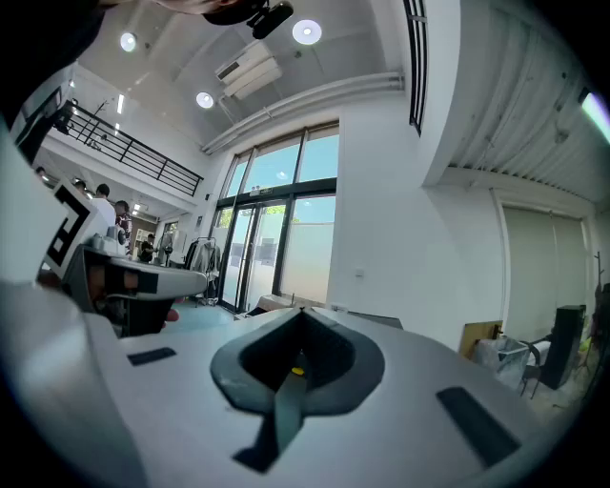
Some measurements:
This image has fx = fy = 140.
> Give me the range from the camera to the surface at column 220, row 127.
[1] 1.07 metres [2] 1.99 metres [3] 3.69 metres
[3] 3.69 metres
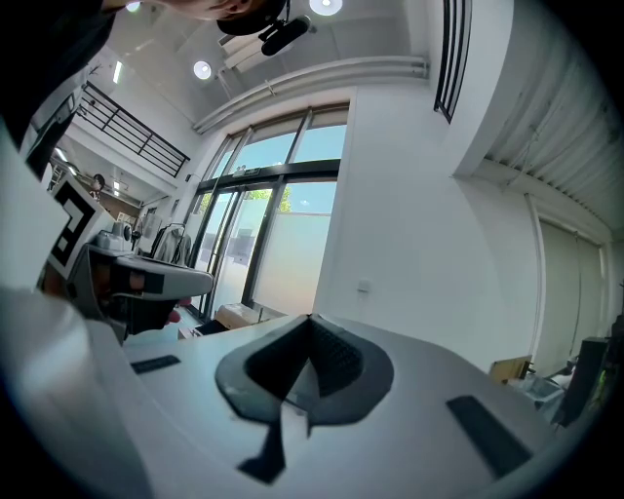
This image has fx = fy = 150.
> Give me the range from the camera to the surface at column 350, row 112.
[1] 0.88 metres [2] 1.66 metres
[2] 1.66 metres
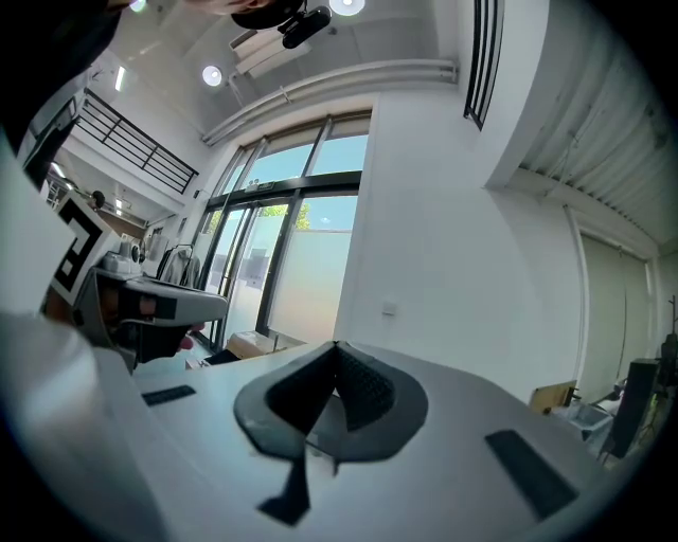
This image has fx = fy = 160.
> Give me the range from the camera to the surface at column 308, row 240.
[1] 1.80 metres [2] 2.82 metres
[1] 1.80 metres
